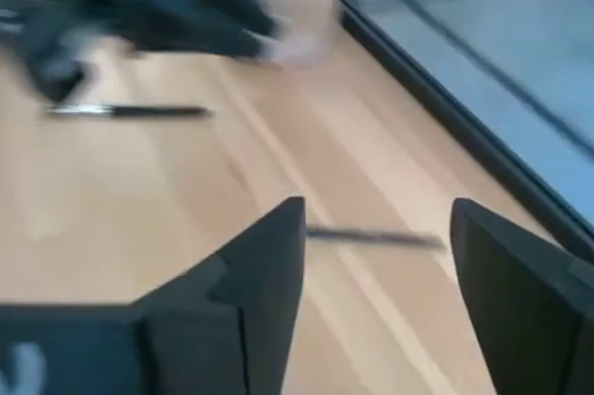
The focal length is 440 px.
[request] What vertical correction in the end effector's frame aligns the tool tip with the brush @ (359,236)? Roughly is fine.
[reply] 12 centimetres down
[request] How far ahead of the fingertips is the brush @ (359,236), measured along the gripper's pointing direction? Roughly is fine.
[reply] about 20 centimetres
